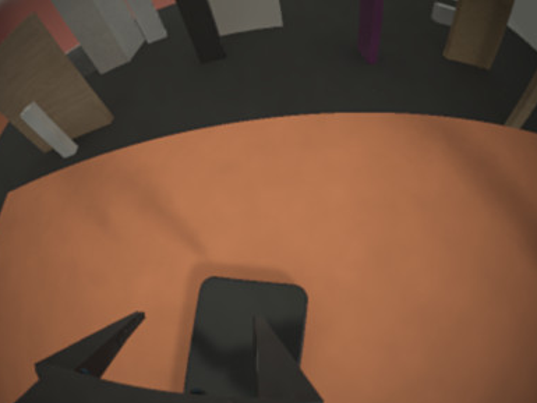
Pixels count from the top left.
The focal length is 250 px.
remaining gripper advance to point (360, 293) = 20 mm.
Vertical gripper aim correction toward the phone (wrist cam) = Down.
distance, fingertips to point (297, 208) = 103 mm.
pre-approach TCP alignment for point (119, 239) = Left 87 mm, up 30 mm.
